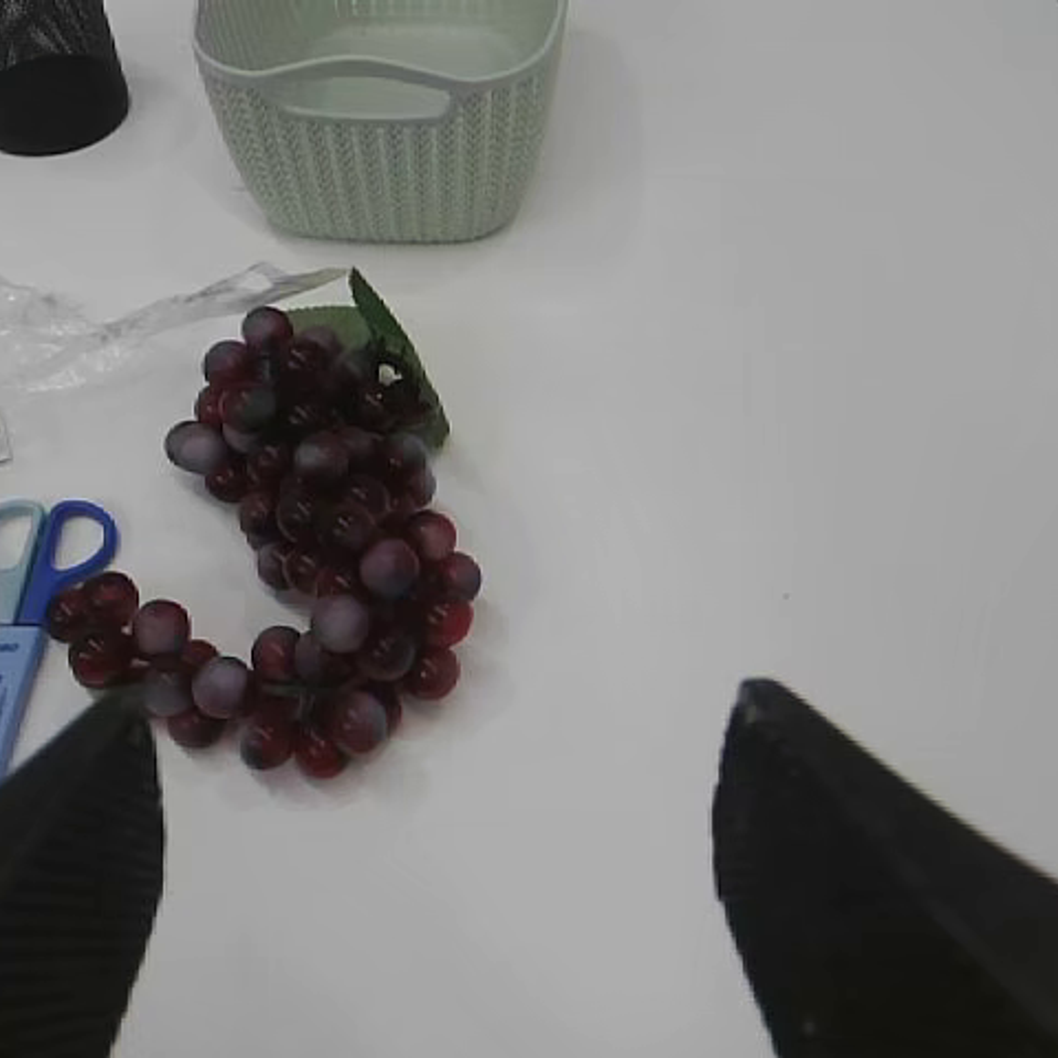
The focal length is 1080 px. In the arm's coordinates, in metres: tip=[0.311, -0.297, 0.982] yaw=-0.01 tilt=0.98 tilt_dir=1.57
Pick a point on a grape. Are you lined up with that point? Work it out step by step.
Grape: pixel (311, 554)
Spot straight below the gripper: (434, 986)
Offset right in the image: about -0.038 m
Offset up in the image: about 0.125 m
Image right, in the arm's axes = (cos(yaw), sin(yaw)) = (cos(-0.01), sin(-0.01)) = (1.000, -0.010)
Image up, in the arm's axes = (-sin(yaw), cos(yaw)) = (0.010, 1.000)
Move = offset right * image right + offset up * image up = -0.038 * (1.000, -0.010) + 0.125 * (0.010, 1.000) = (-0.037, 0.125) m
New position = tip + move = (0.311, -0.297) + (-0.037, 0.125) = (0.274, -0.172) m
Distance to move = sqrt((-0.037)^2 + 0.125^2) = 0.130 m
Lined up (within 0.02 m)? 0.130 >= 0.02, so no
